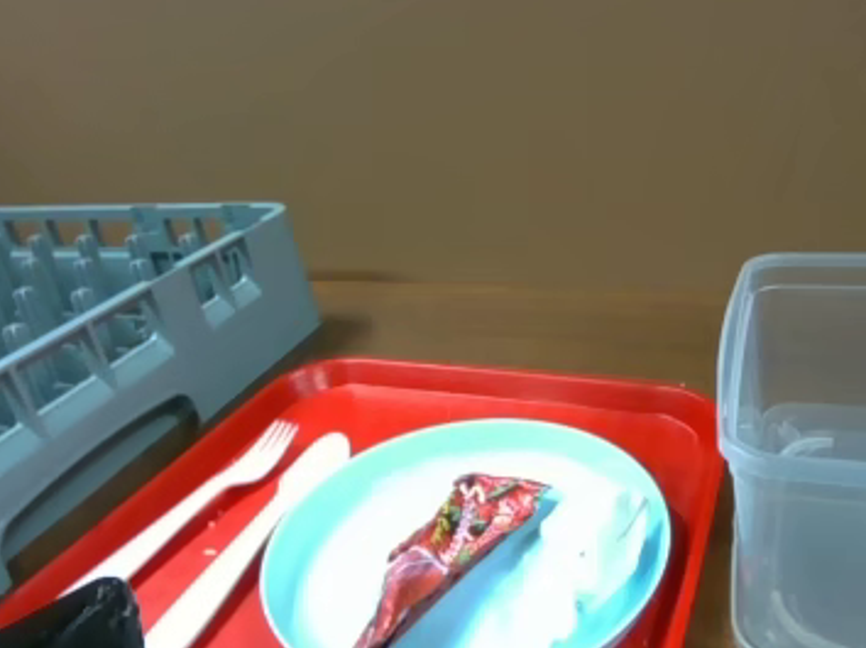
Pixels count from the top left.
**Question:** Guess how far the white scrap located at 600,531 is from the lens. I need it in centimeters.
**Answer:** 37.5 cm

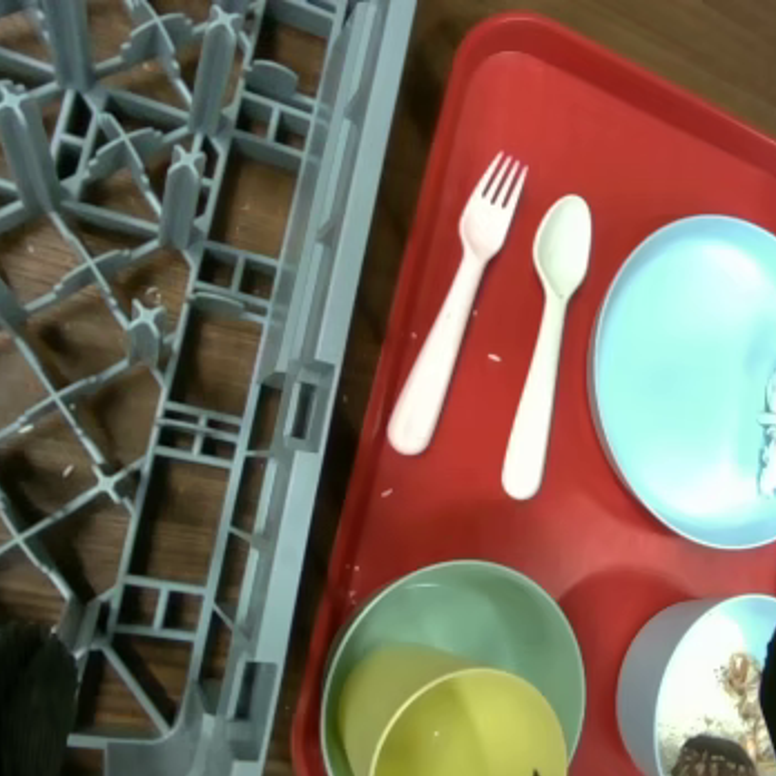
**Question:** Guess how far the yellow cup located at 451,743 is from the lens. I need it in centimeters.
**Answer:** 31.1 cm

